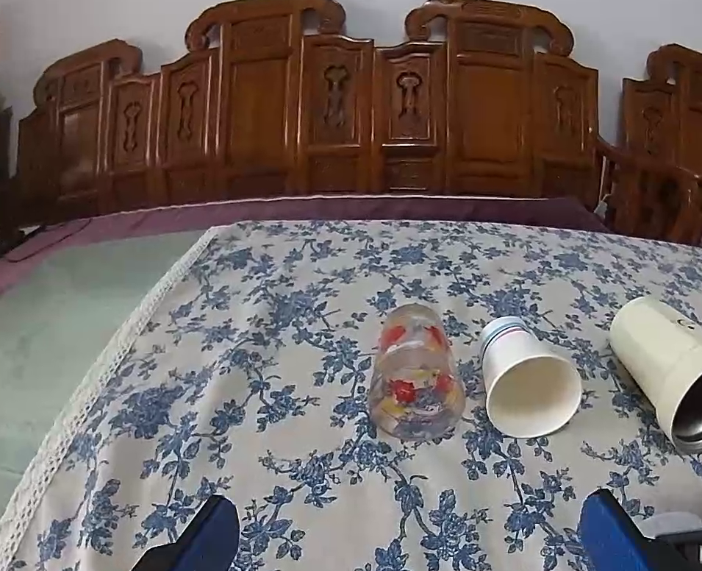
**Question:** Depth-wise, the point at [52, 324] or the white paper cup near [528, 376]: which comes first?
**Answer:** white paper cup near [528, 376]

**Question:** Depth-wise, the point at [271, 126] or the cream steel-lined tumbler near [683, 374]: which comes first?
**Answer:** cream steel-lined tumbler near [683, 374]

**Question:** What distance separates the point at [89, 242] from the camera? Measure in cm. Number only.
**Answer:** 115.3

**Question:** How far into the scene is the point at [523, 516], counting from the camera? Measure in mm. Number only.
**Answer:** 234

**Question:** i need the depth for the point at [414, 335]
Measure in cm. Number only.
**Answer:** 31.9

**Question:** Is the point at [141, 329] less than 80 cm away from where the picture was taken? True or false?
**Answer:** true

